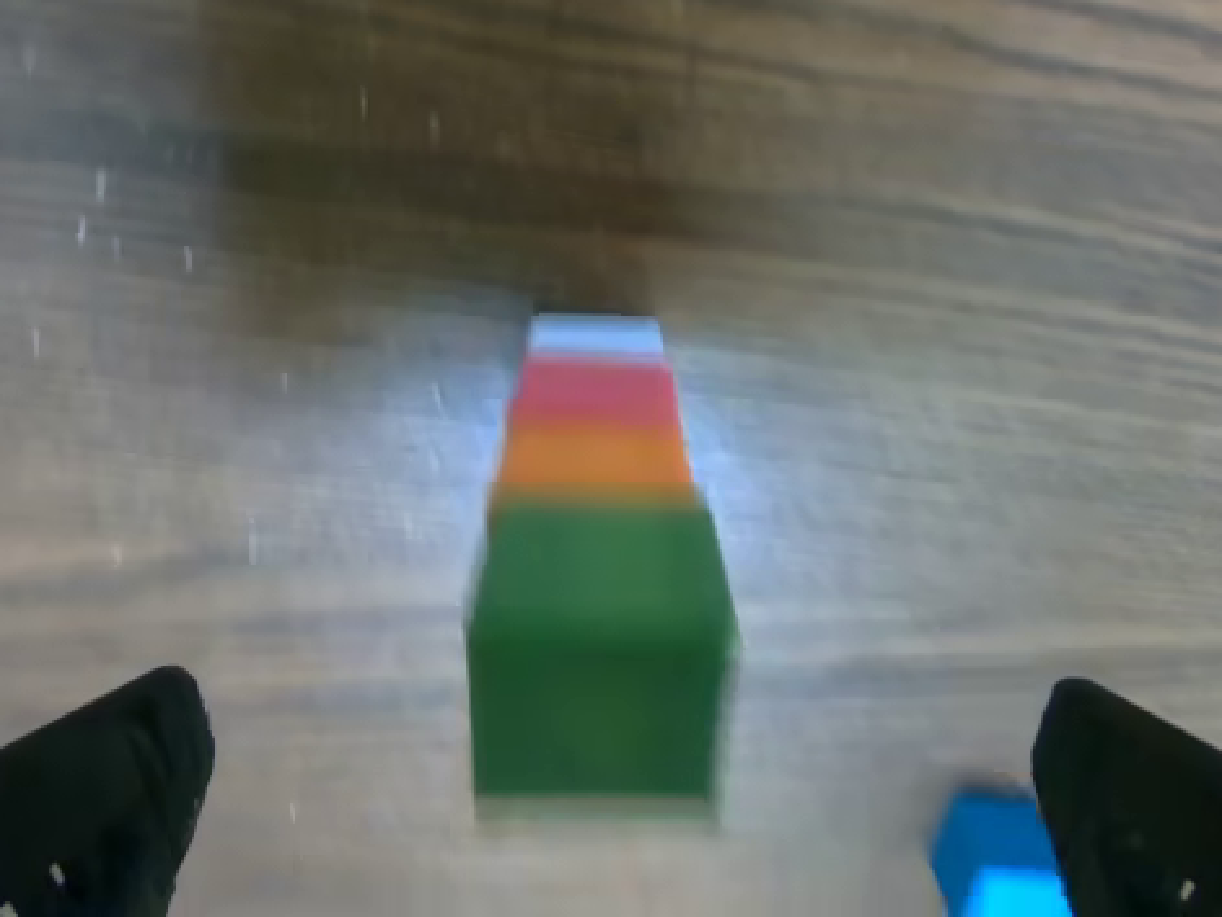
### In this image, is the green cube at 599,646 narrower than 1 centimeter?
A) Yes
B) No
B)

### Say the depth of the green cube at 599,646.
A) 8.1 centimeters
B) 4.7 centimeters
A)

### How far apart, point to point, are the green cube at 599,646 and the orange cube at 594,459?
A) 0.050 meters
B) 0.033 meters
B)

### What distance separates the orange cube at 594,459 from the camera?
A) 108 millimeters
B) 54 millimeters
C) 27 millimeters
A)

